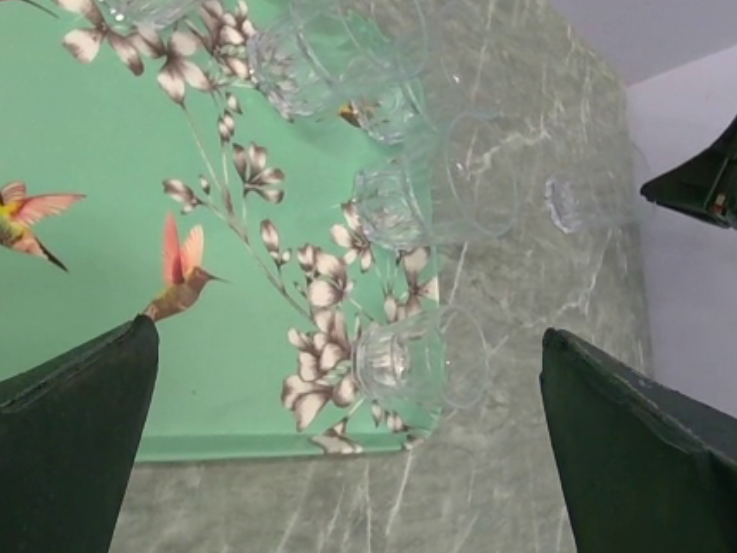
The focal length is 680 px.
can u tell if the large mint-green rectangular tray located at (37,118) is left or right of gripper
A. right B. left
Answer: B
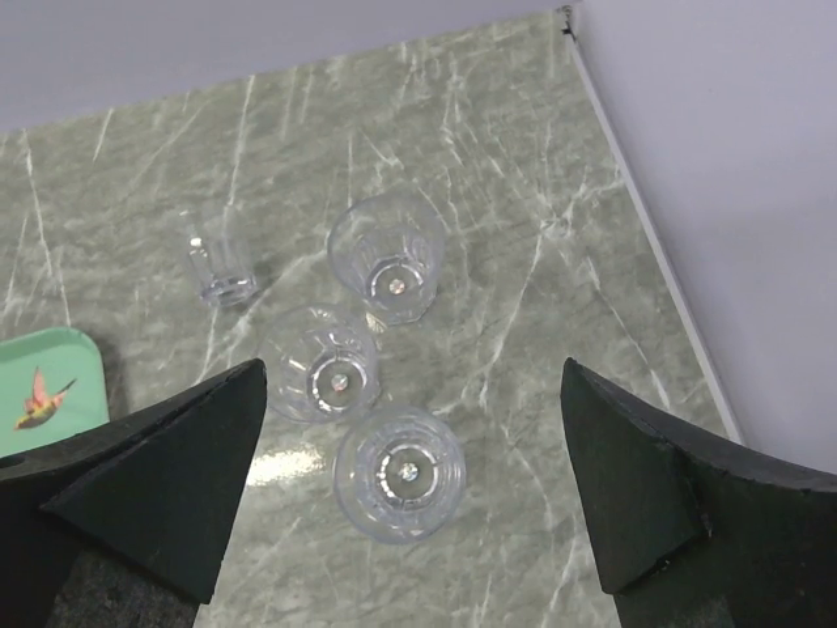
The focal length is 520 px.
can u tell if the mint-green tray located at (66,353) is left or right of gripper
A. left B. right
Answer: A
